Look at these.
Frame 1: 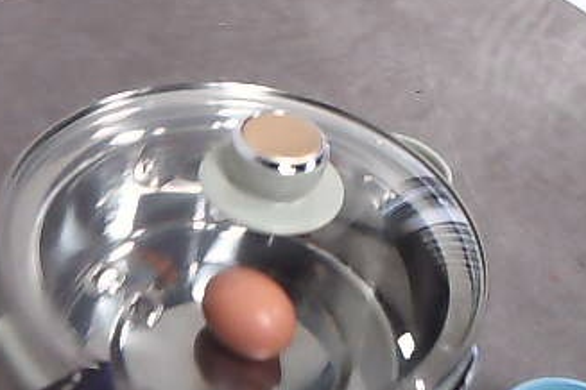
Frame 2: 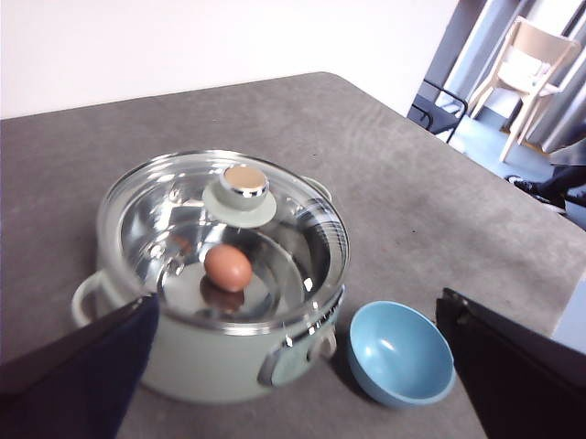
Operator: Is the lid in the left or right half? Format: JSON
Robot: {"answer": "left"}
